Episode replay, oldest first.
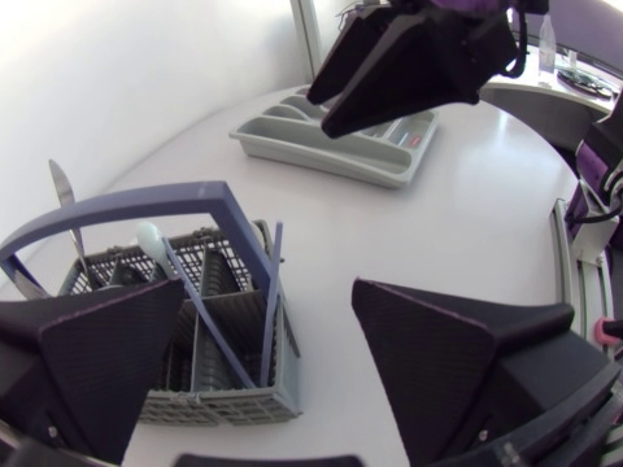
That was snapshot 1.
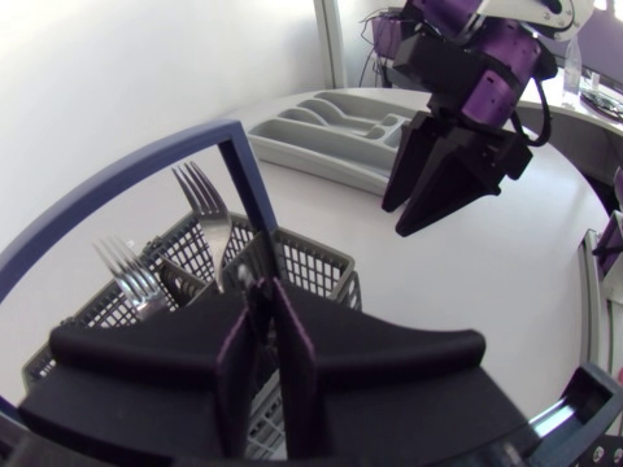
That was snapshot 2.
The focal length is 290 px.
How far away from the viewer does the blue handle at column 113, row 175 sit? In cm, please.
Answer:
It's 9.9cm away.
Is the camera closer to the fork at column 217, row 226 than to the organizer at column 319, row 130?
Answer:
Yes
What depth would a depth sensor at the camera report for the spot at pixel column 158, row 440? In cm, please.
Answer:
Roughly 2.7cm from the viewpoint.
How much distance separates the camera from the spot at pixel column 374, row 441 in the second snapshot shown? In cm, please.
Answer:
Roughly 3.1cm from the viewpoint.
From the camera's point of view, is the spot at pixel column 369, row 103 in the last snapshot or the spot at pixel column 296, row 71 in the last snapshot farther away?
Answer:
Farther: the spot at pixel column 296, row 71 in the last snapshot
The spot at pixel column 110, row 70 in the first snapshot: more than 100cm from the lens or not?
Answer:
No
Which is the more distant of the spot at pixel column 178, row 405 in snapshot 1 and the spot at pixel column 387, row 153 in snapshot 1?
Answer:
The farther one is the spot at pixel column 387, row 153 in snapshot 1.
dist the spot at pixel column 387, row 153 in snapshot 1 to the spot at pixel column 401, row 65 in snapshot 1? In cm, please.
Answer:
roughly 36.9cm
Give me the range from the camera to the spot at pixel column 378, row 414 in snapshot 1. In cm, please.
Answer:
22.8cm or so.
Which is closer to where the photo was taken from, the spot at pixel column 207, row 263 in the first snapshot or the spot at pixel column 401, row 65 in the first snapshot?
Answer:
The spot at pixel column 401, row 65 in the first snapshot.
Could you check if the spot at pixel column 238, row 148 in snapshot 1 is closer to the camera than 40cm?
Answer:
No
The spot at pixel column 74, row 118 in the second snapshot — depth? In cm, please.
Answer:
Maybe 44.2cm.
